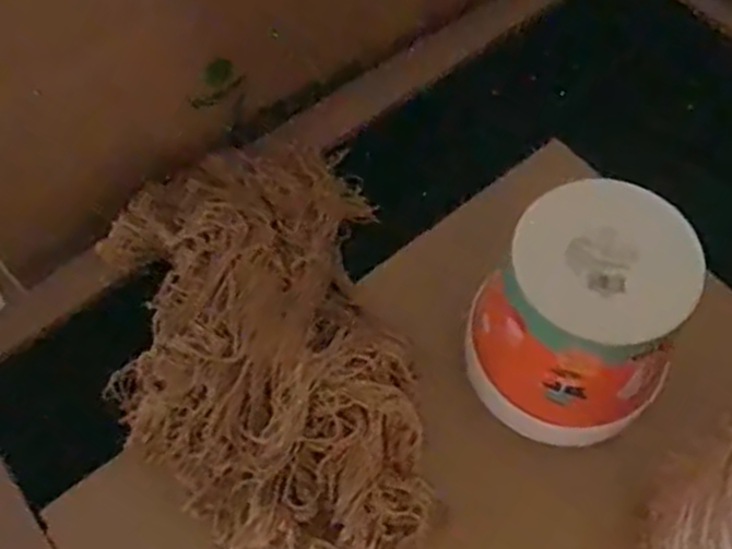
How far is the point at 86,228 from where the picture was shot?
2.315 ft

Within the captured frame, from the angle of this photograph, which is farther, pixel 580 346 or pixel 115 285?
pixel 115 285

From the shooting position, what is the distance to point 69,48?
56.6 cm

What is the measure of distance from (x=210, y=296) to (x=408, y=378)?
0.18 meters

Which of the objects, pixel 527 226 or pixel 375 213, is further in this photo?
pixel 375 213

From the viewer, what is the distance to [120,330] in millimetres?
783

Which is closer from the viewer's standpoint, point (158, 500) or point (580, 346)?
point (580, 346)

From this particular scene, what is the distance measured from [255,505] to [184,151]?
0.33m

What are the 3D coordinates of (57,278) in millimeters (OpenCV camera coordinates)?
(-279, 4, 715)

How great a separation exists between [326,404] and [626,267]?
0.24 m

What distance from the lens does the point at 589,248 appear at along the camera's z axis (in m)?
0.55

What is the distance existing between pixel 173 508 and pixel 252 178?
0.30 m

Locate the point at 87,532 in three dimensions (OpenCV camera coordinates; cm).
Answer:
(-22.3, 20.7, 63.0)

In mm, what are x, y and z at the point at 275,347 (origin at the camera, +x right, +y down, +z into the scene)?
(-71, 58, 623)

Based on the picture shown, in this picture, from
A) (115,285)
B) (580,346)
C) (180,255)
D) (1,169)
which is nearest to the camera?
(580,346)

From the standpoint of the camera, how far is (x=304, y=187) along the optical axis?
738 millimetres

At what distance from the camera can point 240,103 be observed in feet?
2.46

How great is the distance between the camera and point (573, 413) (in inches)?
23.36

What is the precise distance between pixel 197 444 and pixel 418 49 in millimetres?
473

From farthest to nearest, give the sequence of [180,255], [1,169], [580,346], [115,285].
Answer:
[115,285] > [180,255] > [1,169] > [580,346]

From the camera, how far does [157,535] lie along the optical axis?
2.081 feet

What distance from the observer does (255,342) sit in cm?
62.9

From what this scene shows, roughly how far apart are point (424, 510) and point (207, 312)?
0.775ft
